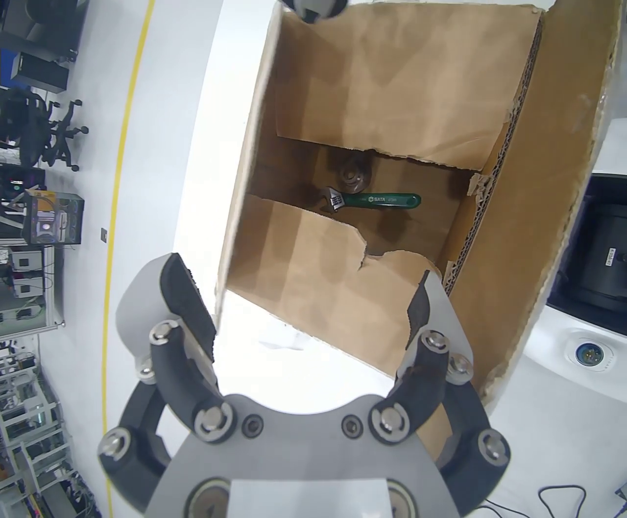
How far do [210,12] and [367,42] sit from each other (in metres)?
1.79

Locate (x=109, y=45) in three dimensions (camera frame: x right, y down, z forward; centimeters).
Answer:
(-170.2, -187.7, 182.4)

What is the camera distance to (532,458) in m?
0.70

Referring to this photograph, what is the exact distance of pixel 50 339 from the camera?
9.273 feet

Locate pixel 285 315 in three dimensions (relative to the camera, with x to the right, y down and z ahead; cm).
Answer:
(-2.0, 6.0, 25.6)

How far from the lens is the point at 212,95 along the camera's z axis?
0.49 meters

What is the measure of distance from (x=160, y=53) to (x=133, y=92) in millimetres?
369

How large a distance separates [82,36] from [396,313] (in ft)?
12.79

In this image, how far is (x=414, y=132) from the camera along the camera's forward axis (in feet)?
0.66

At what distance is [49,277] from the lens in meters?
2.30

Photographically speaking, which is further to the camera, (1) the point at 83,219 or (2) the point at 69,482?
(2) the point at 69,482

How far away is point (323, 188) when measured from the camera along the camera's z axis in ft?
1.26

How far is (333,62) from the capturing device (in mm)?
218

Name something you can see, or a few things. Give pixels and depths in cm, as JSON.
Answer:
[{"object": "green-handled wrench", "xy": [378, 200], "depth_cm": 33.1}]

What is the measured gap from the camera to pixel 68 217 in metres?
2.05

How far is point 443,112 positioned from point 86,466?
479.6 cm

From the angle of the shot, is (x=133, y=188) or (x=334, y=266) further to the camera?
(x=133, y=188)

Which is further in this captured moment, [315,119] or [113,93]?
[113,93]
